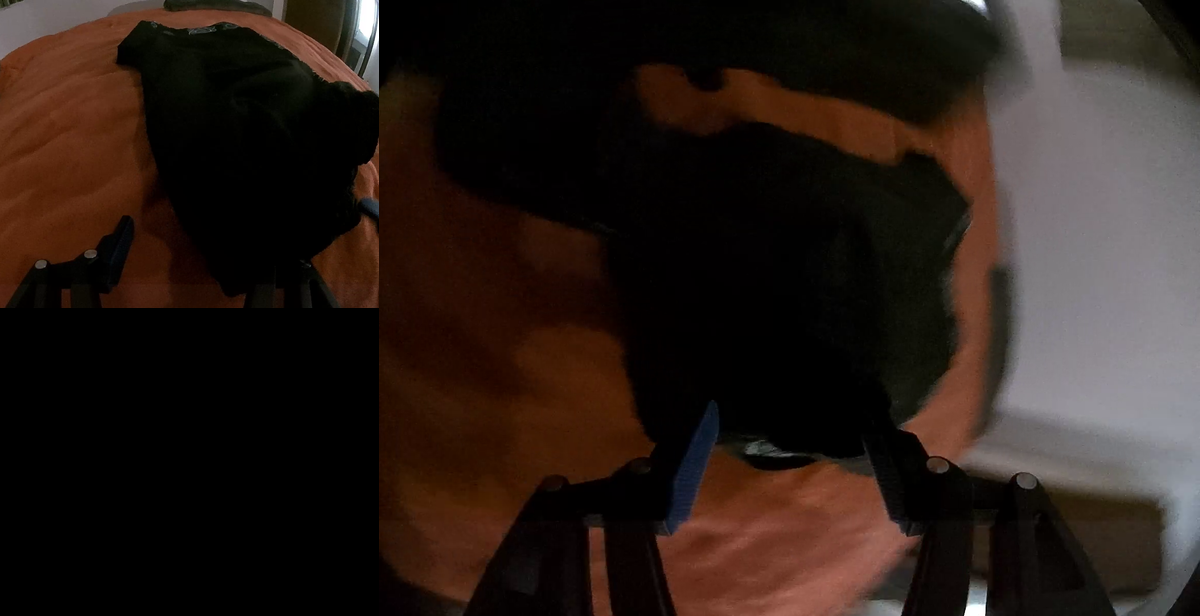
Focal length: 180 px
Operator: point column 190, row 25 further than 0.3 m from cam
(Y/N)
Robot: Y
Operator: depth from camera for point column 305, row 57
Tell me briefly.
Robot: In camera coordinates, point column 305, row 57 has a depth of 0.358 m.
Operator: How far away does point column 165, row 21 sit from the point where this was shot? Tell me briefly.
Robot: Point column 165, row 21 appears at a camera distance of 0.464 m.
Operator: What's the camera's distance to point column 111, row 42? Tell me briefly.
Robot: Along the camera's viewing axis, point column 111, row 42 is 0.350 m out.
